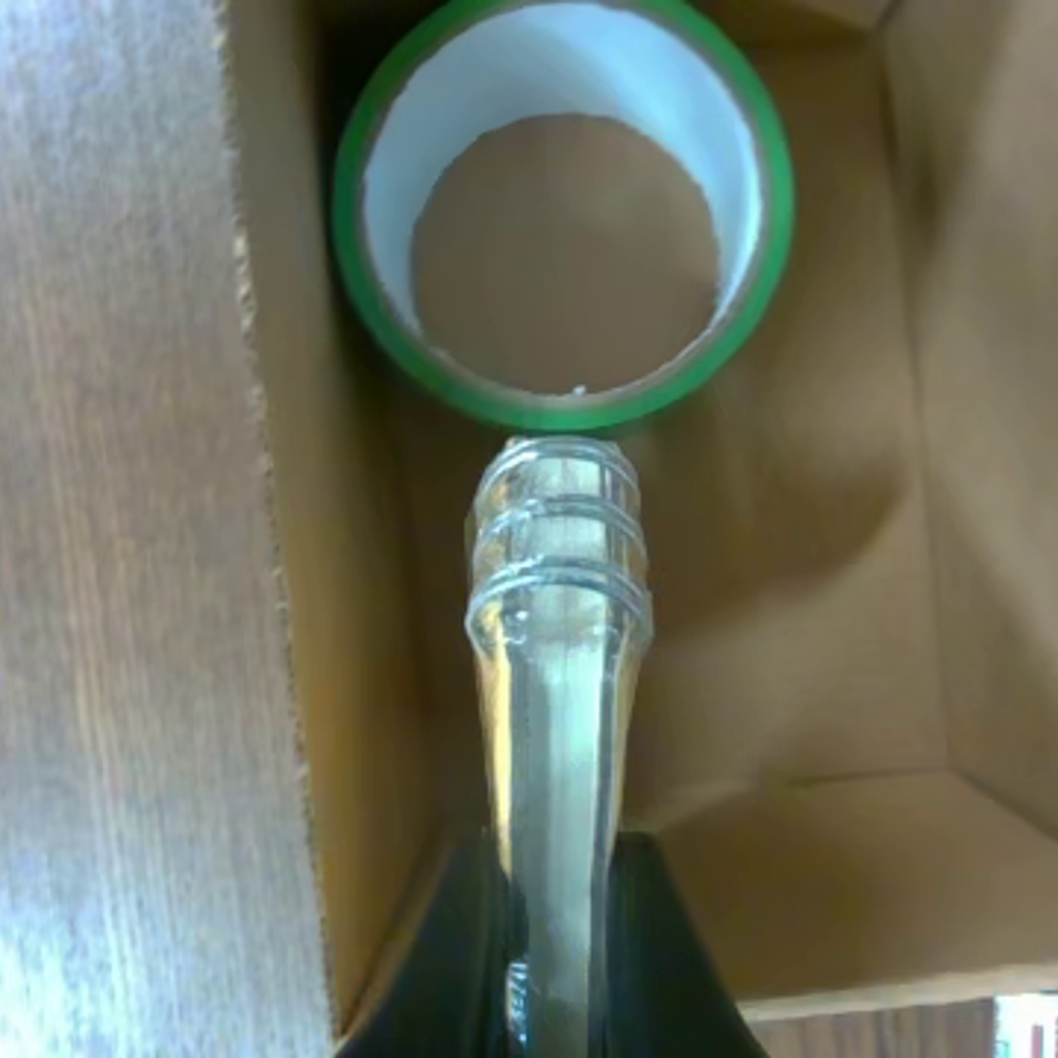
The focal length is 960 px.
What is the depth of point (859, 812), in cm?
21.5
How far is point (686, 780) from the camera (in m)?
0.238
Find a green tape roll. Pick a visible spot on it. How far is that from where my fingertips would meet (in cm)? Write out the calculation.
Where the fingertips would meet: at (559, 876), depth ≈ 9.5 cm
Green tape roll: at (501, 60), depth ≈ 20.3 cm
Ahead = object depth − fingertip depth = 20.3 − 9.5 = 10.8 cm
Right of the fingertips ≈ -1.3 cm
Down from the fingertips ≈ -13.5 cm
Straight-line distance = √(ahead² + right² + down²) = √(10.8² + (-1.3)² + (-13.5)²) = 17.3 cm
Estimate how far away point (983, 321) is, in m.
0.197
